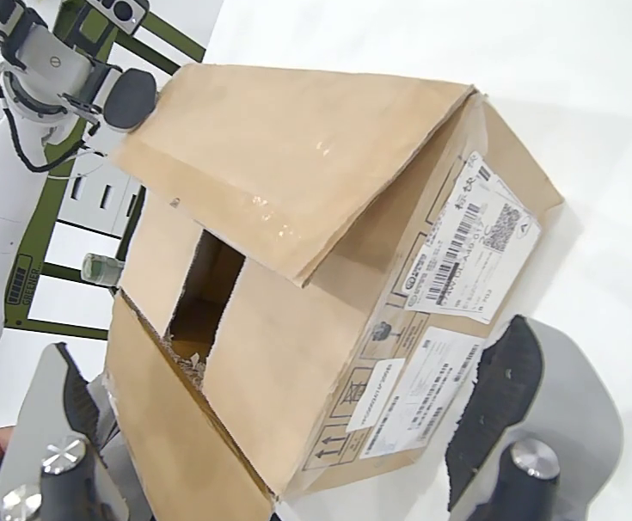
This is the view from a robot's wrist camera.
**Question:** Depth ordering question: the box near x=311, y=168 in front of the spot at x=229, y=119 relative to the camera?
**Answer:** yes

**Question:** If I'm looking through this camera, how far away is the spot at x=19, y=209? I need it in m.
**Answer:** 0.490

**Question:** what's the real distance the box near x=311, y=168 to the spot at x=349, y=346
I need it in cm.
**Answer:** 9.7

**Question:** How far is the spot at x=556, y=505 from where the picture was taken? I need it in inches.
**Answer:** 2.9

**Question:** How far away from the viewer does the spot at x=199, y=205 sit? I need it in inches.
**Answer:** 10.4

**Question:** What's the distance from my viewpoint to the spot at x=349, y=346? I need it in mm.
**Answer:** 208

